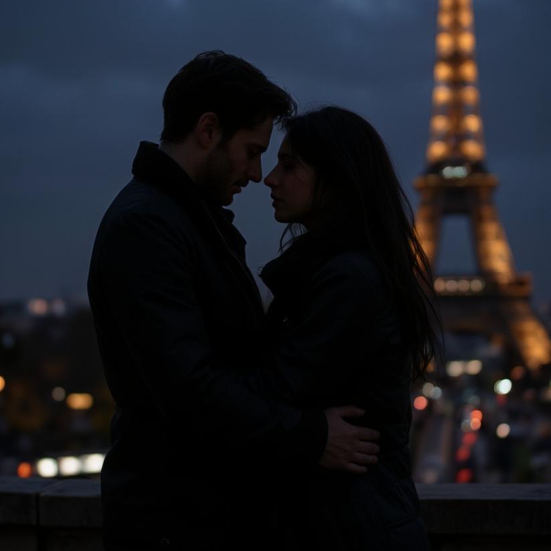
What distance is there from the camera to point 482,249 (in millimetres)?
60384

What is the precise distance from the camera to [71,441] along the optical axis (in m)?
34.3

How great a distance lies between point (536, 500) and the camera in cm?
440

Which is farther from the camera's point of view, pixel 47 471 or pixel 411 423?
pixel 47 471

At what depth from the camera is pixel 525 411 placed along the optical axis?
58446 millimetres

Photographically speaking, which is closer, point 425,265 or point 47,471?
point 425,265

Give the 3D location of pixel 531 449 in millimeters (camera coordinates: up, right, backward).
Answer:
(-5538, 8126, -34230)

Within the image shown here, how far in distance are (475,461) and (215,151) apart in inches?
1131

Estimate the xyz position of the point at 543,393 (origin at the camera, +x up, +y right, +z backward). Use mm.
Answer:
(-8284, 18750, -75353)

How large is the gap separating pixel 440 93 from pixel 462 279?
11.0 m

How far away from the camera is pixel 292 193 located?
11.0ft

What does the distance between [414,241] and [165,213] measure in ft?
2.60

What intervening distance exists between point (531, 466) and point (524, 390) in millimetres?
53413

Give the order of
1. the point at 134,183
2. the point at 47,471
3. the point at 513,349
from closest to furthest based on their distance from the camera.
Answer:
the point at 134,183 → the point at 47,471 → the point at 513,349

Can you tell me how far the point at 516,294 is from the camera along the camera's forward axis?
6162 cm

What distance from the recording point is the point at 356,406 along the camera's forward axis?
309cm

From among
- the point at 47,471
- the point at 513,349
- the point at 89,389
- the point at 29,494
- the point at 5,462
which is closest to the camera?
the point at 29,494

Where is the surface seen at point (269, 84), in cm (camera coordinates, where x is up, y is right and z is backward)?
(58, -2, -325)

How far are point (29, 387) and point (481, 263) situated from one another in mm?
28706

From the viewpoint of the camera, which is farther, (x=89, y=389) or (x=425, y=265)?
(x=89, y=389)

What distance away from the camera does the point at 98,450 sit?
26136mm

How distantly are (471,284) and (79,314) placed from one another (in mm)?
24991

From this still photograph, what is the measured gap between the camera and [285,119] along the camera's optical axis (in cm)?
340
